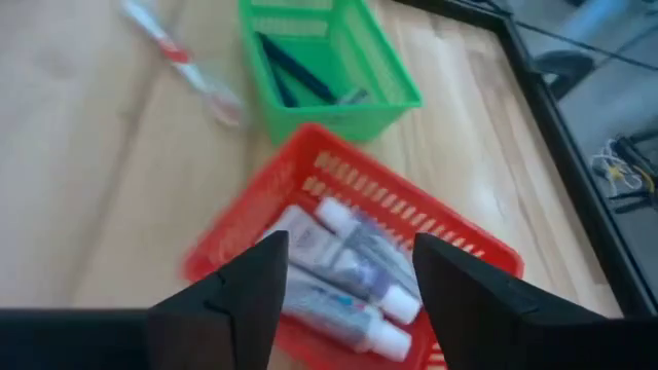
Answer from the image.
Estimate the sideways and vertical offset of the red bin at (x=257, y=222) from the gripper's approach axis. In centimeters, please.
5.0 centimeters to the left, 2.9 centimeters down.
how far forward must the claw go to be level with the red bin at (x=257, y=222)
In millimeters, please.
About 73 millimeters.
